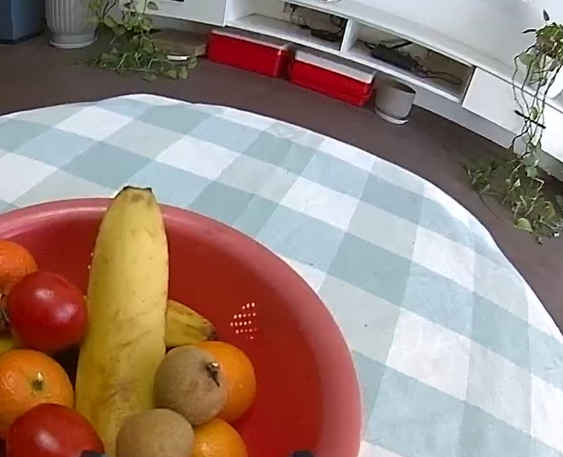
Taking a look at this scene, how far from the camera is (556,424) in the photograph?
0.787ft

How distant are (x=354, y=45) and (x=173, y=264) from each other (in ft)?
6.197

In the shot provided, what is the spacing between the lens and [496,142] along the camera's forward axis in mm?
1994

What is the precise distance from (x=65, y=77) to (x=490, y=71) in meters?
1.633

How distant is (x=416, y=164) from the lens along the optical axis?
1658 mm

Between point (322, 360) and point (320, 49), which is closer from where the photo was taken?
point (322, 360)

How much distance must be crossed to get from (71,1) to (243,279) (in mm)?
2196

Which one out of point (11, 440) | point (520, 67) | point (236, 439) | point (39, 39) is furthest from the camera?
point (39, 39)

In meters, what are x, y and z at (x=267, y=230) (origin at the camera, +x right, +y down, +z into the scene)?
(-0.009, 0.001, 0.317)

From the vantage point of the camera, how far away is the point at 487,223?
1.478 m

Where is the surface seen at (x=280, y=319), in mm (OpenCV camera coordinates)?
(0, 38, 191)

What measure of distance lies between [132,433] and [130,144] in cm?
28.8

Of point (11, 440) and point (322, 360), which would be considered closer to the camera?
point (11, 440)

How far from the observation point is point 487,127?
6.430 ft

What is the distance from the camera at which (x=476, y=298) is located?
0.314 metres

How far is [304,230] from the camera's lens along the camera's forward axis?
0.326 metres

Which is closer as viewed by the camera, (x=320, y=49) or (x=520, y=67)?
(x=520, y=67)

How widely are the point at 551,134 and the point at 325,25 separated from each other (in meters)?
1.039

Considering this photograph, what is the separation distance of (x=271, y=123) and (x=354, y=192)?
0.123m

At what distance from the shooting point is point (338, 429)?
14.3 centimetres

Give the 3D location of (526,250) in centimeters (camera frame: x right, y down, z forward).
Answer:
(83.1, 2.6, 143.0)

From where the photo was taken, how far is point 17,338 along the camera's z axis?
15.3cm

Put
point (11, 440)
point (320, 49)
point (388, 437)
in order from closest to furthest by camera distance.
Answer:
point (11, 440)
point (388, 437)
point (320, 49)
